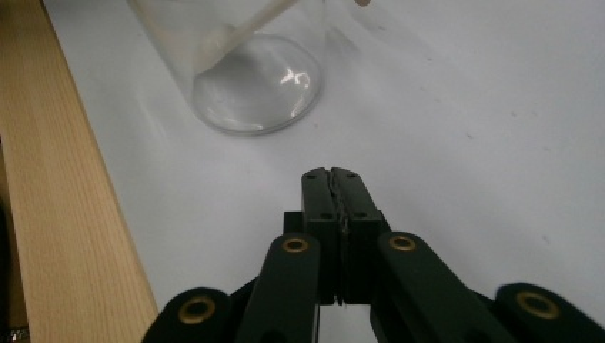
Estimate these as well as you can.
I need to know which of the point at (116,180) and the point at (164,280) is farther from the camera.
point at (116,180)
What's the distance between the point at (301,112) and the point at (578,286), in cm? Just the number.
14.1
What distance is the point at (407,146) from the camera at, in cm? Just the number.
15.4
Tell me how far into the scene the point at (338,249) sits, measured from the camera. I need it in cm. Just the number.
7.8
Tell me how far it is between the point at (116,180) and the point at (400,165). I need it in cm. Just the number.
13.9
